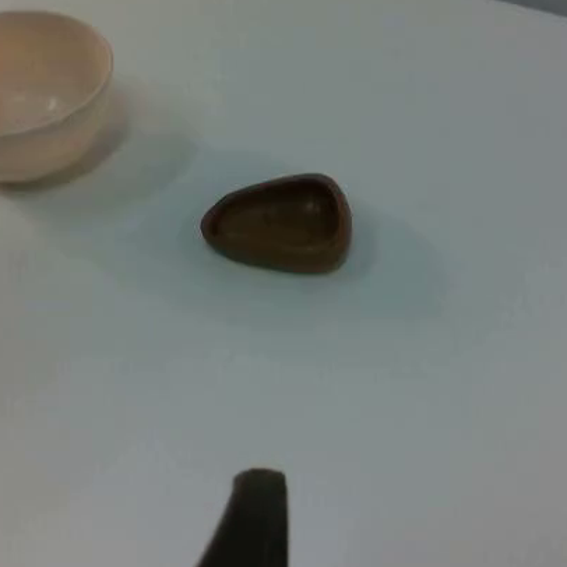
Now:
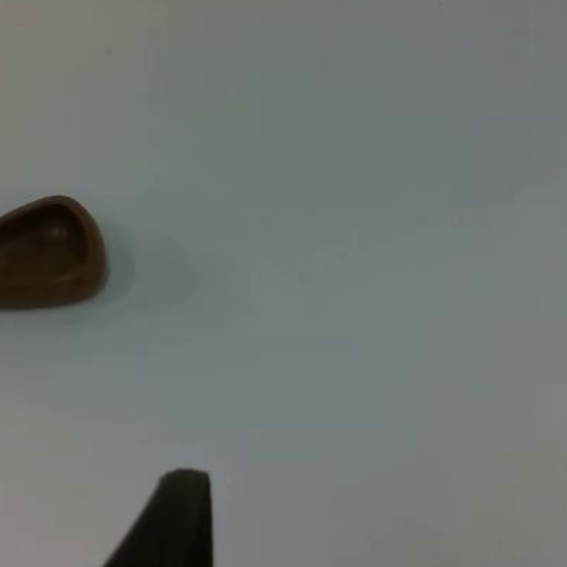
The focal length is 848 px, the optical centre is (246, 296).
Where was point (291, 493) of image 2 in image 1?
[476, 504]
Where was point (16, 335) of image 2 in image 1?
[253, 289]
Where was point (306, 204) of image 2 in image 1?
[558, 237]
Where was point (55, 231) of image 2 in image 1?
[309, 205]
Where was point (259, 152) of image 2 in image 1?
[521, 176]
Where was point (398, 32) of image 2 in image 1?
out of view
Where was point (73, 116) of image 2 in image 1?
[349, 106]
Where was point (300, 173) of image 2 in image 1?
[560, 206]
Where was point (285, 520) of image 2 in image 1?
[465, 527]
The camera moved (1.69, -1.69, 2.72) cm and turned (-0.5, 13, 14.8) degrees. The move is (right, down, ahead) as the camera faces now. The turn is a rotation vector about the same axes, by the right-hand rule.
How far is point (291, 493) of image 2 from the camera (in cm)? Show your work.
Match in image 1: (476, 504)
Lens distortion: small
With the camera's turn undone = (476, 504) rotated by (0.5, -13, -14.8) degrees = (322, 449)
Shift in y = 449 - 493 = -44 px
Pixels from centre = 449 - 296 = 153 px
Depth = (focal length * move down - pixels from centre * move ahead) / shift = (848 * (-1.69) - 153 * 2.72) / (-44) = (-1433.12 - 416.16) / (-44) = -1849.28 / (-44) = 42.0 cm
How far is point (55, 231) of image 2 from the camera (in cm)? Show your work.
Match in image 1: (309, 205)
Lens distortion: small
With the camera's turn undone = (309, 205) rotated by (0.5, -13, -14.8) degrees = (91, 208)
Shift in x = 91 - 55 = 36 px
Pixels from centre = 91 - 246 = -155 px
Depth = (focal length * move right - pixels from centre * move ahead) / shift = (848 * 1.69 - (-155) * 2.72) / 36 = (1433.12 - (-421.6)) / 36 = 1854.72 / 36 = 51.5 cm
